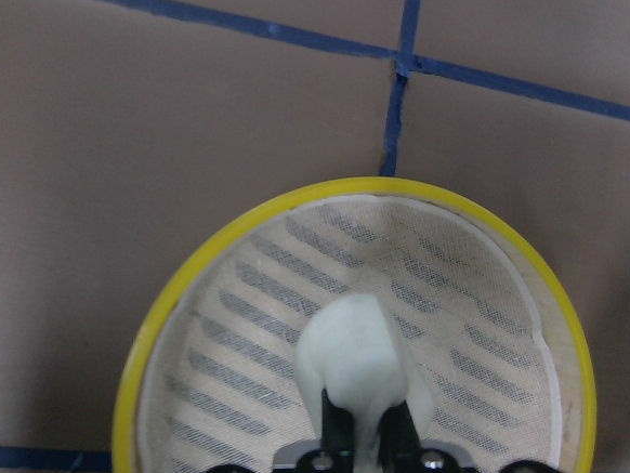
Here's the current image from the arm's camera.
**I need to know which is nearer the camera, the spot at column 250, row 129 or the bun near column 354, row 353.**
The bun near column 354, row 353

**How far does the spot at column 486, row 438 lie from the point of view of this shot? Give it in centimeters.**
24.6 centimeters

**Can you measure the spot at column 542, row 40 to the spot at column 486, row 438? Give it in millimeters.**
242 millimeters

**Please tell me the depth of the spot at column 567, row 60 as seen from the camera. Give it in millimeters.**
319 millimeters

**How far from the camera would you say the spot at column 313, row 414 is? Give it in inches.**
7.2 inches

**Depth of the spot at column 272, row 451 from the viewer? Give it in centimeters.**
23.6 centimeters

